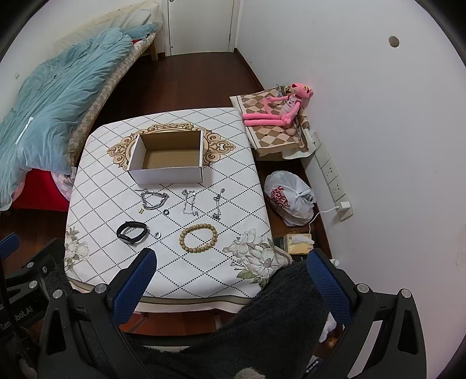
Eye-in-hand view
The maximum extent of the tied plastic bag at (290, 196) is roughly 31 cm.
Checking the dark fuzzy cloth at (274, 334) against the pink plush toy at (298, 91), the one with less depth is the dark fuzzy cloth.
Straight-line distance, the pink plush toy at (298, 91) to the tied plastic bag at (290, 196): 53 cm.
